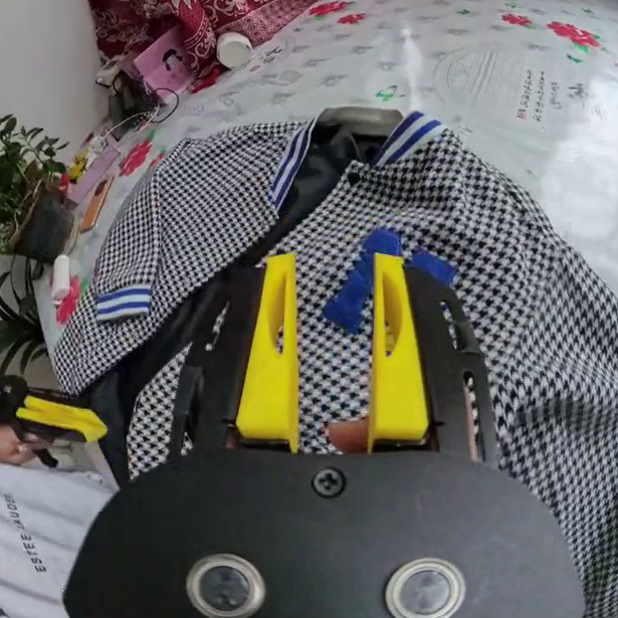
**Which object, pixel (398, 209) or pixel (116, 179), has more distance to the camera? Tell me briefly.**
Pixel (116, 179) lies farther out.

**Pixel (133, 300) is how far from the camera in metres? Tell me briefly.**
I'd estimate 0.425m.

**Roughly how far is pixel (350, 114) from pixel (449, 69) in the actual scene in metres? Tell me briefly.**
Best guess: 0.268m.

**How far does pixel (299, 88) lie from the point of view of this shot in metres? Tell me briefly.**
Approximately 0.509m.

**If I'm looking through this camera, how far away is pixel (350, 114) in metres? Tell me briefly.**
I'd say 0.367m.

